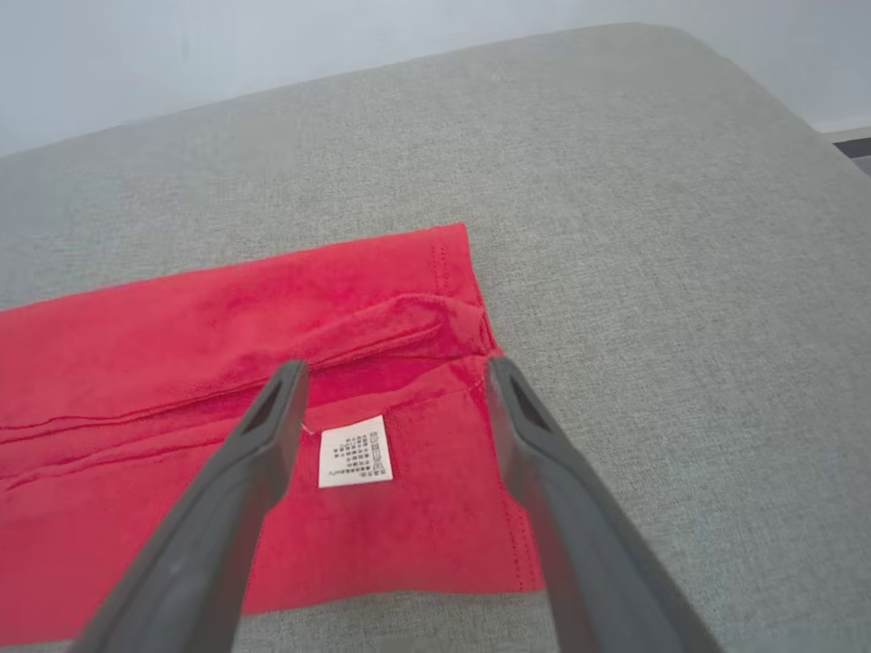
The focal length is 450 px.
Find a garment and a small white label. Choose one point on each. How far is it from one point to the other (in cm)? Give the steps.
Garment: at (147, 381), depth ~ 21.1 cm
Small white label: at (356, 453), depth ~ 17.4 cm
Gap in the image plane ~ 10.7 cm
Depth gap = 21.1 - 17.4 = 3.7 cm
Distance = sqrt(gap in the image plane**2 + depth gap**2) = sqrt(10.7**2 + 3.7**2) = 11.3 cm
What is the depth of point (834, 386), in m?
0.181
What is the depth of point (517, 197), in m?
0.251
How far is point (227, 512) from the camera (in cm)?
7.0
